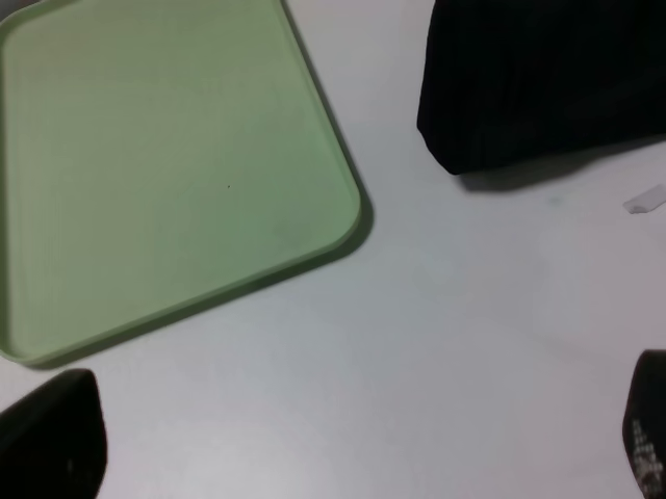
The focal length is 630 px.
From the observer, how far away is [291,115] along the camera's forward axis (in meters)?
0.454

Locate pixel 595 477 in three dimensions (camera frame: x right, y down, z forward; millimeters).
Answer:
(127, 112, 308)

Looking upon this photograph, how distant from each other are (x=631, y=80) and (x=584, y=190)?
75 mm

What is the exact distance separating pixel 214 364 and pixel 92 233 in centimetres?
14.0

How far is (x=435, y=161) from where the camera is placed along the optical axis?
41.7 cm

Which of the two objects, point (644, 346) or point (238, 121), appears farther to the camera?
point (238, 121)

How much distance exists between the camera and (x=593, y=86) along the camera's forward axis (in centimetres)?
39.1

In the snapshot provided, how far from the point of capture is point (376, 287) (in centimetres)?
38.2

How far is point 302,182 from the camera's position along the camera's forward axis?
42.5cm

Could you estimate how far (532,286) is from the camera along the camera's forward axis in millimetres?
361

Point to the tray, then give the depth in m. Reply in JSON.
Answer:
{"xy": [165, 157], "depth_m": 0.461}

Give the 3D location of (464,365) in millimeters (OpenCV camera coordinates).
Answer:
(73, 66, 348)

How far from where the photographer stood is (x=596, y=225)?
37.1 centimetres

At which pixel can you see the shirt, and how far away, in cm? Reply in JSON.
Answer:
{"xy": [540, 84], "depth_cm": 39.4}

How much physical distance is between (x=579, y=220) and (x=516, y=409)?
0.119 meters

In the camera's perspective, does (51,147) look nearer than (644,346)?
No

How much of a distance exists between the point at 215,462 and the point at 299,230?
0.483 ft

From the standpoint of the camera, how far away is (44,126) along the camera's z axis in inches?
19.90
